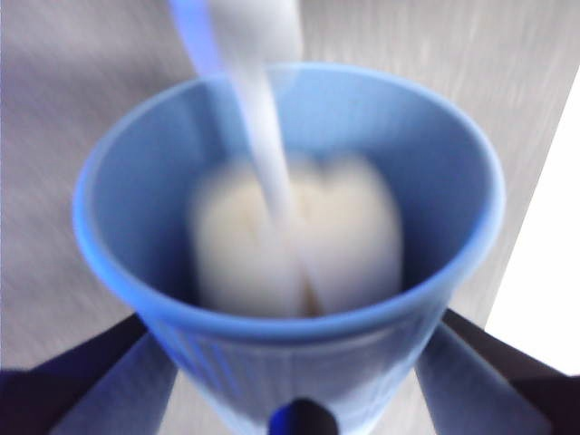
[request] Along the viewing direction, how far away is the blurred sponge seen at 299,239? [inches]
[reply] It's roughly 4.4 inches from the lens.
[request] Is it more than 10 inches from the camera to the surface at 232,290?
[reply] no
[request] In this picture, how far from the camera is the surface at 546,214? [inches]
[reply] 26.6 inches.
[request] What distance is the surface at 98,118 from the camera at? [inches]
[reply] 6.2 inches from the camera.
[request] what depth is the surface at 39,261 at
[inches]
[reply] Approximately 6.4 inches.
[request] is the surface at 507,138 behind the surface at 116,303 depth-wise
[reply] yes
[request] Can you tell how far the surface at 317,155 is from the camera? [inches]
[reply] 4.6 inches or so.
